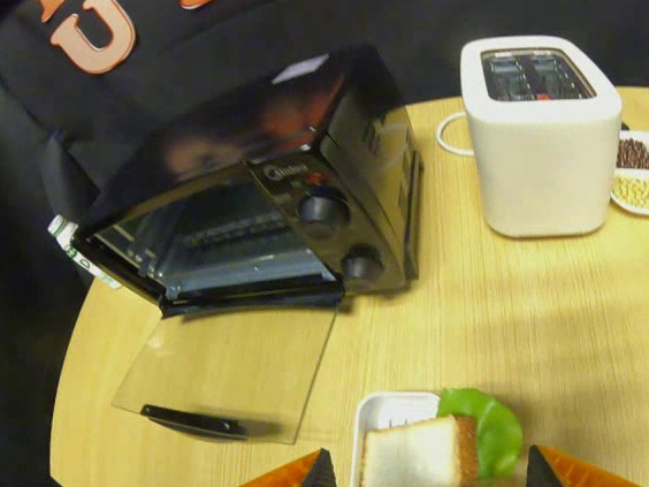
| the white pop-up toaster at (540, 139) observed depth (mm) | 234 |
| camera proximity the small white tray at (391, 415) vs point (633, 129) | small white tray at (391, 415) |
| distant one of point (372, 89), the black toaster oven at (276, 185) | point (372, 89) |
